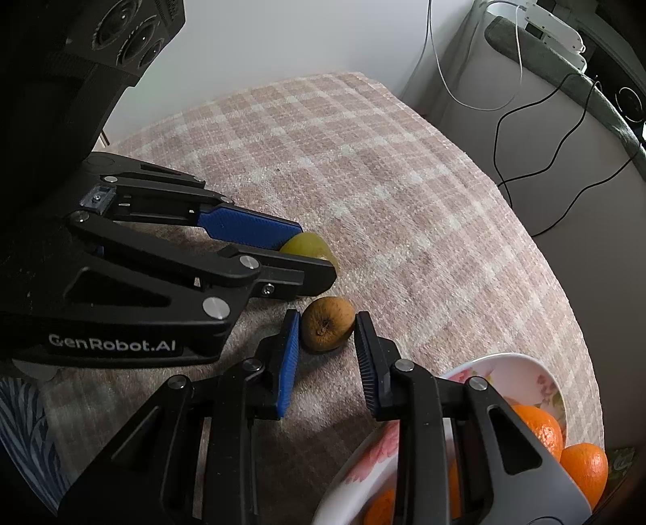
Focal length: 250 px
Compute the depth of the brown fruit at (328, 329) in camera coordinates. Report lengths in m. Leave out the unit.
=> 0.108
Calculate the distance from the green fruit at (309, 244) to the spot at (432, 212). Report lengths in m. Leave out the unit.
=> 0.105
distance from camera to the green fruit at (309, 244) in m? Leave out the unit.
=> 0.126
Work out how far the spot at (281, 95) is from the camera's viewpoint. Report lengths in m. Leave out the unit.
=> 0.228
